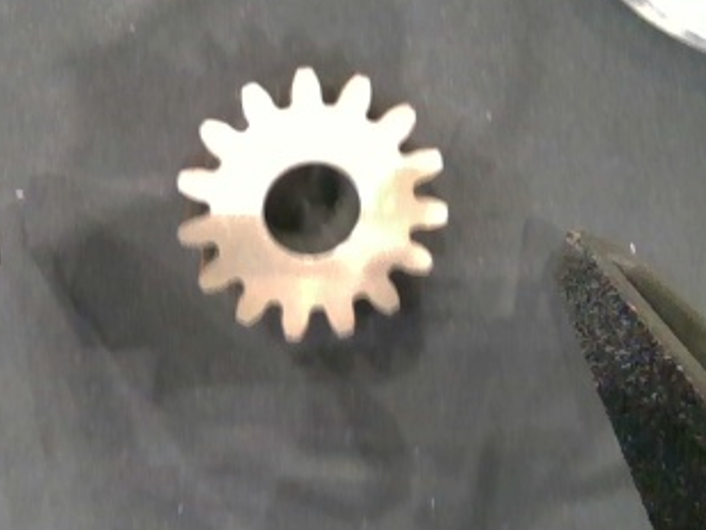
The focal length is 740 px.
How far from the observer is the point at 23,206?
0.427ft

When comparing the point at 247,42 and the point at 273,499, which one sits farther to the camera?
the point at 273,499

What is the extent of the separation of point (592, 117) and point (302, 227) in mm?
58

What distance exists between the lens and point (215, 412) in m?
0.148

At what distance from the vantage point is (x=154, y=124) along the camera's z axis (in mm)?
132

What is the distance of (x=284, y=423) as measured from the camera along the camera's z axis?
15.2cm

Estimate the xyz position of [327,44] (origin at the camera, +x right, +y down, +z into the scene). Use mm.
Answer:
(-5, -40, 134)

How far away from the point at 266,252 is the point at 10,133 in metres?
0.055

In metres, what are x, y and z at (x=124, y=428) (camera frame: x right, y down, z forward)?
(-0.046, 0.033, 0.145)

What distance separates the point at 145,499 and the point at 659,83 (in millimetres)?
129

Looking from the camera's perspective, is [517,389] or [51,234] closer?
[51,234]

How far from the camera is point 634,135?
0.152 metres

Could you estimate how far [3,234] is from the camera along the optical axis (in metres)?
0.131

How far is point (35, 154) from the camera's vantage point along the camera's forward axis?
0.128 m

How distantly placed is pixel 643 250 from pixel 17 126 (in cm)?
12.3

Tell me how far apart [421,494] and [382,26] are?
9.6cm

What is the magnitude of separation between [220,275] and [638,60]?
0.089 m

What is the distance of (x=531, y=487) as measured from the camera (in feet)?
0.547

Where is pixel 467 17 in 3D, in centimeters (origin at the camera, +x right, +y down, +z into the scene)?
(2.0, -4.4, 13.9)

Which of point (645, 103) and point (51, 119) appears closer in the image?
point (51, 119)

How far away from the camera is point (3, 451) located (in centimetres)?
14.1
